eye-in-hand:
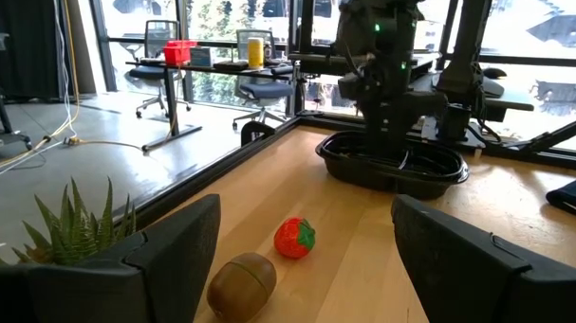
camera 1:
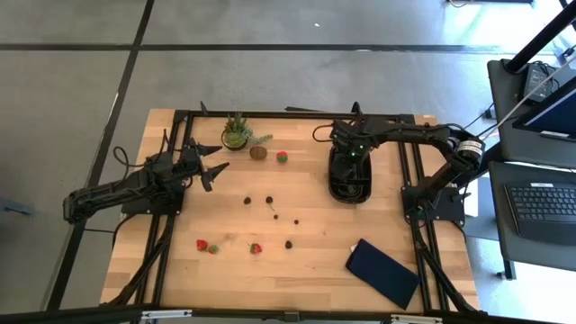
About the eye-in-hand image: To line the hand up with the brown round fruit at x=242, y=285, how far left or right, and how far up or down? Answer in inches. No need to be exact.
left by 2 inches; down by 5 inches
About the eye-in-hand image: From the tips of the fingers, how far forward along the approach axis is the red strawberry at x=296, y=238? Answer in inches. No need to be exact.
about 7 inches
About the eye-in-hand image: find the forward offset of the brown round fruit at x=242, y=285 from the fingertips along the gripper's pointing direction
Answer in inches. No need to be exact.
about 4 inches
